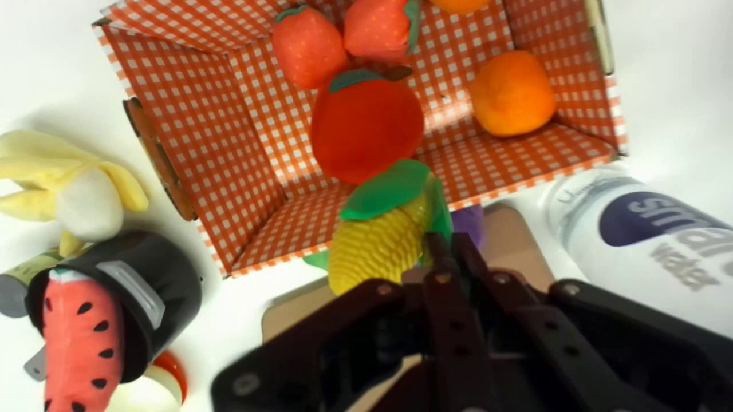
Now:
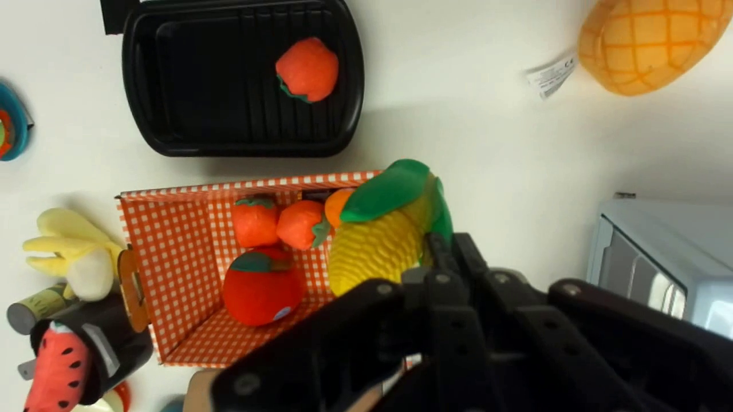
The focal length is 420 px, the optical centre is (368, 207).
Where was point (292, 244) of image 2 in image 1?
[375, 53]
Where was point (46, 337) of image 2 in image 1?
[49, 295]
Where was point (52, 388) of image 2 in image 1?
[78, 363]
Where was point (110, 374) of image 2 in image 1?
[154, 324]
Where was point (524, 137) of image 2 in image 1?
out of view
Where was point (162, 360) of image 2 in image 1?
[228, 271]
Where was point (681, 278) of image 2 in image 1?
out of view
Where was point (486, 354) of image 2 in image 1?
on the gripper
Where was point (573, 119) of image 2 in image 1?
out of view
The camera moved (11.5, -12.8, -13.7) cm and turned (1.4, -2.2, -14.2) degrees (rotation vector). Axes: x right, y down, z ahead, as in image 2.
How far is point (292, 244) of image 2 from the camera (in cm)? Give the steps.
Same point in image 1: (375, 53)
Lens distortion: small
Without the rotation = (375, 53) rotated by (-1.4, 2.2, 14.2) degrees = (427, 72)
Shift in y = 72 - 244 = -172 px
Pixels from centre = 72 - 207 = -135 px
Depth = (focal length × move down - pixels from centre × move ahead) / shift = (420 × (-12.8) - (-135) × (-13.7)) / (-172) = (-5376 - 1849.5) / (-172) = -7225.5 / (-172) = 42.0 cm
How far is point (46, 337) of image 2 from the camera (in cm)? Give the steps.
Same point in image 1: (49, 295)
Lens distortion: small
Without the rotation = (49, 295) rotated by (-1.4, 2.2, 14.2) degrees = (60, 226)
Shift in y = 226 - 337 = -111 px
Pixels from centre = 226 - 207 = 19 px
Depth = (focal length × move down - pixels from centre × move ahead) / shift = (420 × (-12.8) - 19 × (-13.7)) / (-111) = (-5376 - (-260.3)) / (-111) = -5115.7 / (-111) = 46.1 cm
